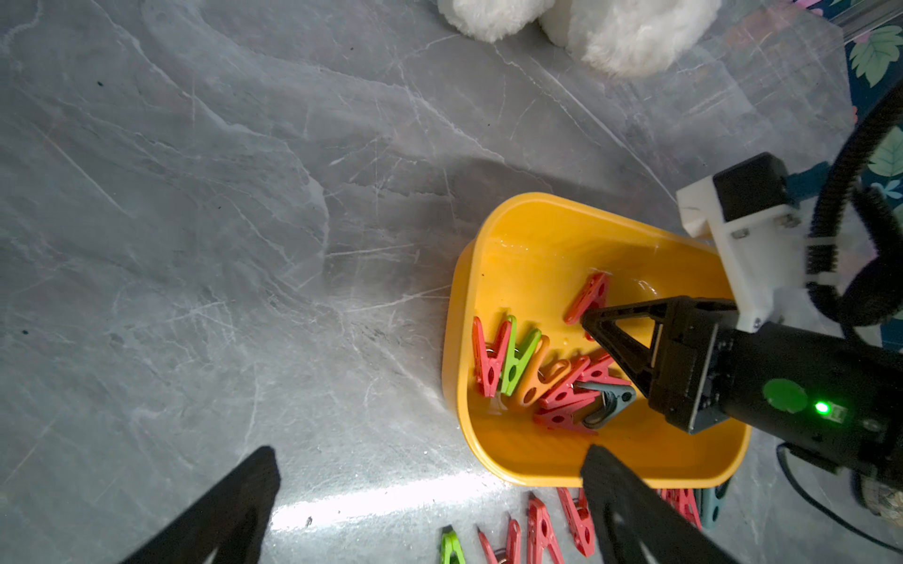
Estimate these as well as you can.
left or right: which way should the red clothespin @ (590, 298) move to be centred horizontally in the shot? Left
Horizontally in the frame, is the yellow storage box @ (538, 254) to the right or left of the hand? Right
